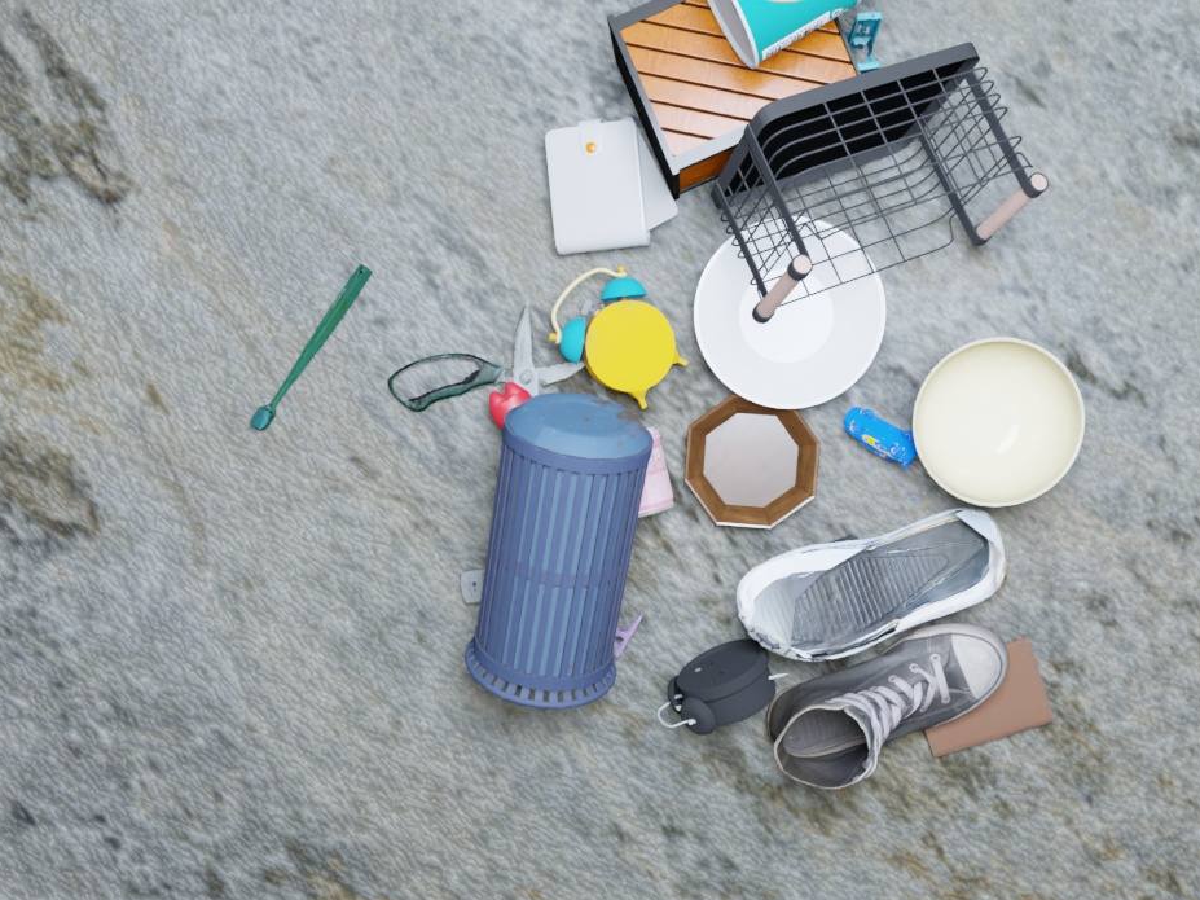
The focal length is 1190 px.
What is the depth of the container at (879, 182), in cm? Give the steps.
Opposite edges: (734, 239), (1020, 139)
Physical span across the line of sight ≈ 25.4 cm
Span in pixels = √((1020 − 734)² + (239 − 139)²) = 303 px
Depth = focal length × physical span / span in pixels = 1190 × 25.4 / 303 = 99.8 cm
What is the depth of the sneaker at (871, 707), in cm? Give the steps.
Opposite edges: (773, 756), (1006, 650)
Physical span across the line of sight ≈ 23.2 cm
Span in pixels = √((1006 − 773)² + (756 − 650)²) = 256 px
Depth = focal length × physical span / span in pixels = 1190 × 23.2 / 256 = 107.8 cm
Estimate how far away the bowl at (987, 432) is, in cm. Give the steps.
Opposite edges: (911, 421), (1085, 421)
Physical span across the line of sight ≈ 15.9 cm
Span in pixels = 1085 − 911 = 174 px
Depth = focal length × physical span / span in pixels = 1190 × 15.9 / 174 = 108.7 cm
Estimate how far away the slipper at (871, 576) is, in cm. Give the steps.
Opposite edges: (741, 623), (1006, 558)
Physical span across the line of sight ≈ 25.5 cm
Span in pixels = √((1006 − 741)² + (623 − 558)²) = 273 px
Depth = focal length × physical span / span in pixels = 1190 × 25.5 / 273 = 111.2 cm
